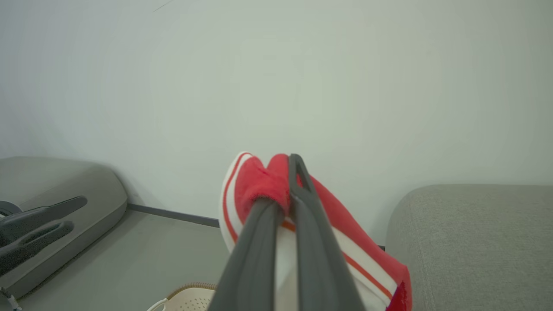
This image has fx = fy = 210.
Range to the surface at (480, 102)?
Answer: ~391 mm.
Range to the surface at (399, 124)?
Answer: ~471 mm.
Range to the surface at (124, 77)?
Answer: ~746 mm.
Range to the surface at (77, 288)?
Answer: ~769 mm.
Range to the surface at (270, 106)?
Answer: ~593 mm.
